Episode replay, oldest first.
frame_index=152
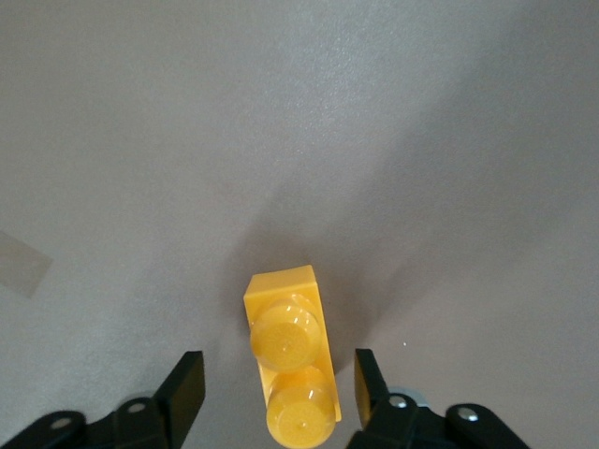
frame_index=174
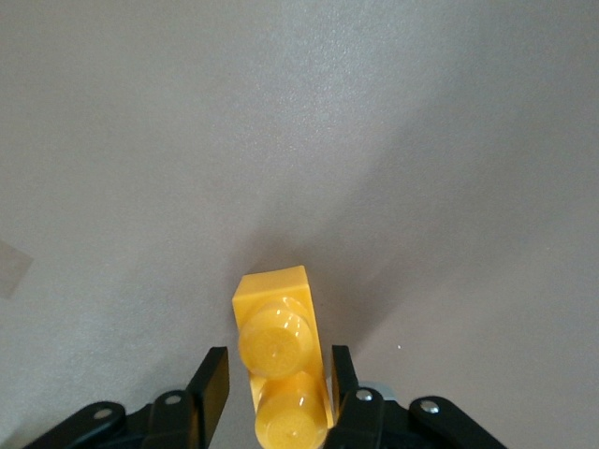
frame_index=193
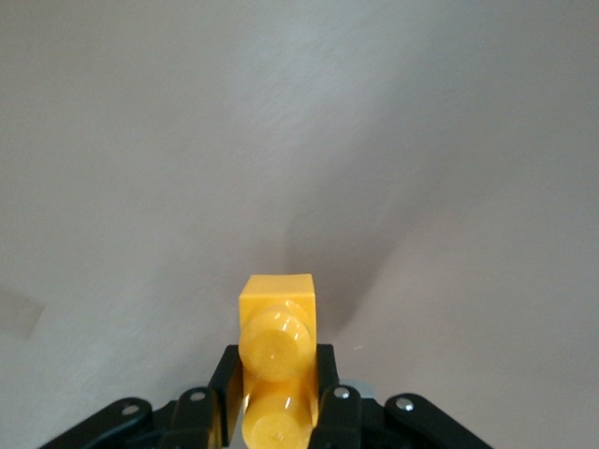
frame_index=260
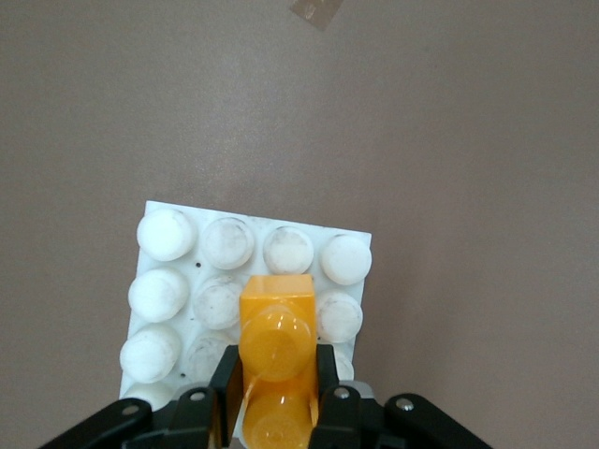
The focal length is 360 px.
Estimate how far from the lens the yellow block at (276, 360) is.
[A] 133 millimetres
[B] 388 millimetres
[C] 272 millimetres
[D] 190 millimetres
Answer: A
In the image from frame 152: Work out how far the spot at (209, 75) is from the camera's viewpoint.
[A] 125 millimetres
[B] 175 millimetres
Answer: B
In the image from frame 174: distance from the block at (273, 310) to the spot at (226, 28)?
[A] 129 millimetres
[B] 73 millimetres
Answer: A
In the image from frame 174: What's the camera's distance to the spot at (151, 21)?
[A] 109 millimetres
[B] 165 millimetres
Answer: B
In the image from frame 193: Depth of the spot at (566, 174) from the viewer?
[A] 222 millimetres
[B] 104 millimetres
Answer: A
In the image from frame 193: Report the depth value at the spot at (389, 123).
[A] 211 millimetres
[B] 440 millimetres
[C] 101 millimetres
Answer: A
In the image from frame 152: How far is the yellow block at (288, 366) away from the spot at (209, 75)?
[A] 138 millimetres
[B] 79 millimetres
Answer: A
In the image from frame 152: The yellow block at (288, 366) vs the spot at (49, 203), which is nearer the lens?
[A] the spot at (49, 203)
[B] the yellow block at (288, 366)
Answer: B
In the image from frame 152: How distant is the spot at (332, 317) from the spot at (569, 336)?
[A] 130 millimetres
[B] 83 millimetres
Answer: A
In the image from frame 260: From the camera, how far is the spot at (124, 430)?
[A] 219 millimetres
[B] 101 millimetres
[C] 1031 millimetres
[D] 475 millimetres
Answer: B
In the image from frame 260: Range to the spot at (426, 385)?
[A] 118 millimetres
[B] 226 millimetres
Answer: B
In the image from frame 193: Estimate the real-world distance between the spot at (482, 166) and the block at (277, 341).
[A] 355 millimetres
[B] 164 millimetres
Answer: B
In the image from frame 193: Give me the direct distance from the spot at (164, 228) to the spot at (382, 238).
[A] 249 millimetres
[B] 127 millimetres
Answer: B
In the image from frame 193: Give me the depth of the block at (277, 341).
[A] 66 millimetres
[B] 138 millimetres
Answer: B
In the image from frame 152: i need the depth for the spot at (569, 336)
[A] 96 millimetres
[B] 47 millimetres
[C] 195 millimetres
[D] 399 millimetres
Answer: C
